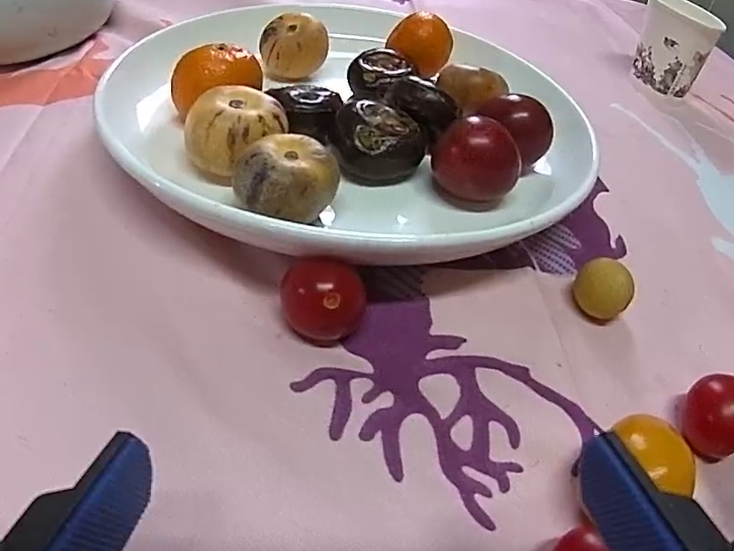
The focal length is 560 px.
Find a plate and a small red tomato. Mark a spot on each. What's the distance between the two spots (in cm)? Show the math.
Plate: at (371, 211), depth ≈ 24.0 cm
Small red tomato: at (325, 298), depth ≈ 18.5 cm
Offset across the image ≈ 3.9 cm
Depth offset = 24.0 − 18.5 = 5.5 cm
Total distance = √(offset across the image² + depth offset²) = √(3.9² + 5.5²) = 6.7 cm
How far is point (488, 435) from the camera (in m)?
0.18
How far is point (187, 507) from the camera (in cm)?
14.7
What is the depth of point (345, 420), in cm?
17.5
